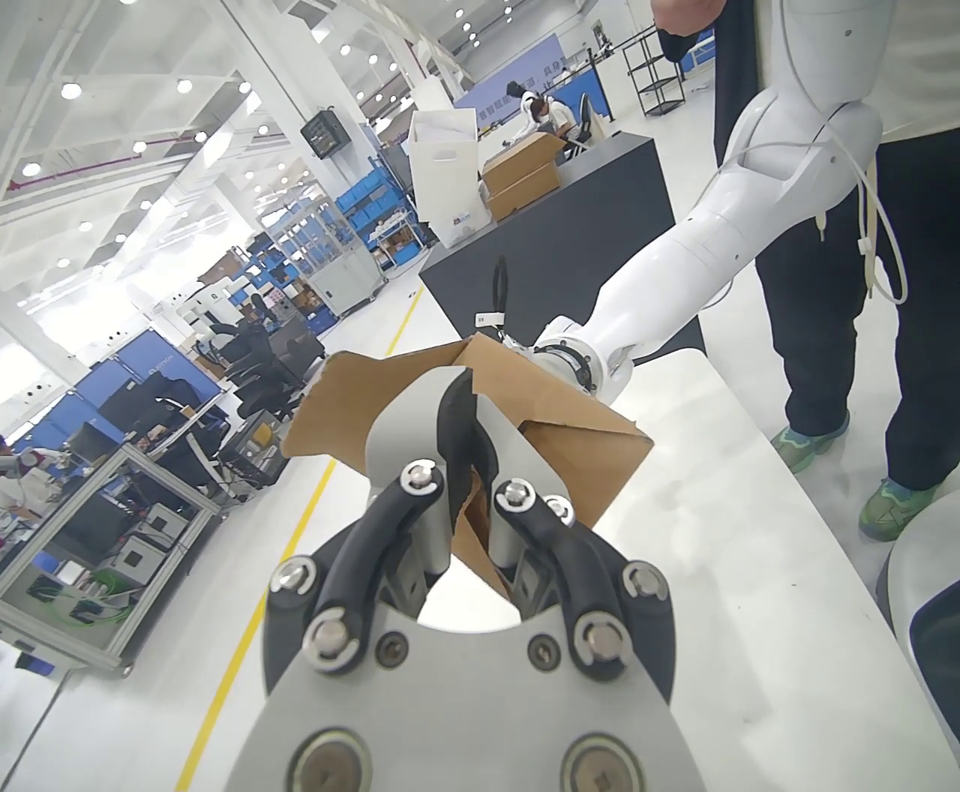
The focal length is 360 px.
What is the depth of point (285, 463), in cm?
290.7
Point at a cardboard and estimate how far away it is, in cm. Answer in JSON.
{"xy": [544, 180], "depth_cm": 99.5}
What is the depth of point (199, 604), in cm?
209.6
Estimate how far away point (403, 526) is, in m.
0.081
